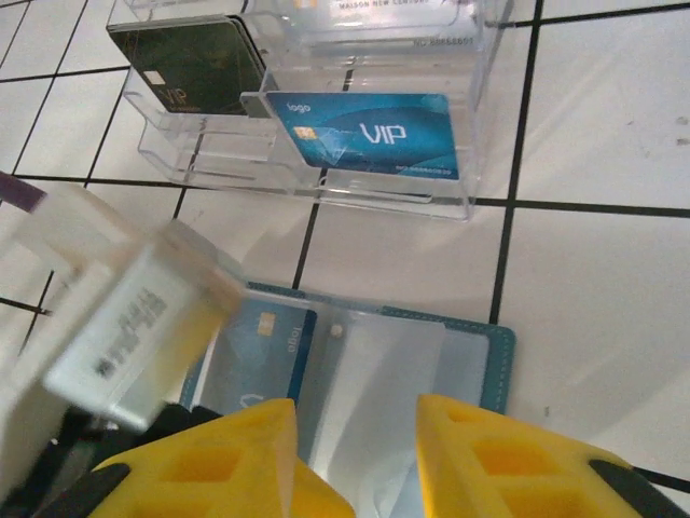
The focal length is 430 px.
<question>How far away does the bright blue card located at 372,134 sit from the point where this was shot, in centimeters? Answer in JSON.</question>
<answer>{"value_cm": 19.3}</answer>
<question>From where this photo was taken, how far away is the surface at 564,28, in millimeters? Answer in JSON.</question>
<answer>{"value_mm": 207}</answer>
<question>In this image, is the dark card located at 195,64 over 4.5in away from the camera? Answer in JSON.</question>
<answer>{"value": true}</answer>
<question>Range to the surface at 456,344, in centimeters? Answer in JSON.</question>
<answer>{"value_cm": 17.7}</answer>
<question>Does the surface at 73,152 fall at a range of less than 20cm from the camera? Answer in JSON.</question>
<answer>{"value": false}</answer>
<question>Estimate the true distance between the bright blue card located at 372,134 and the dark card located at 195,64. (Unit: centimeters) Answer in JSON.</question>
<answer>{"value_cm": 10.1}</answer>
